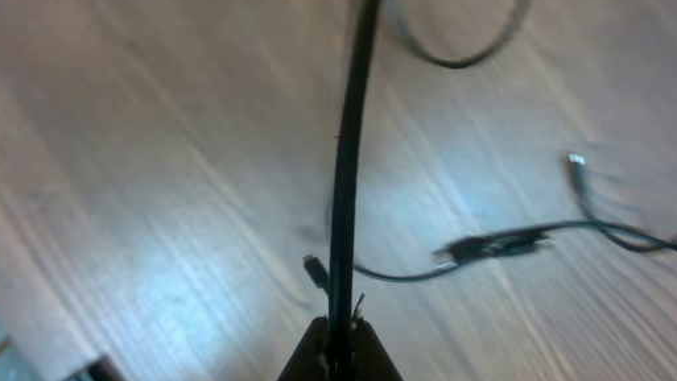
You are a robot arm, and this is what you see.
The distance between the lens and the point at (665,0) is 34.2 centimeters.
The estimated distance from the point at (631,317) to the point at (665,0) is 27.1 centimeters.
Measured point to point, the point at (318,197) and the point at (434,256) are 11.5 centimeters apart.
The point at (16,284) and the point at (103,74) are 21.6 centimeters apart.
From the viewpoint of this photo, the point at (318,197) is 37.7 centimeters away.
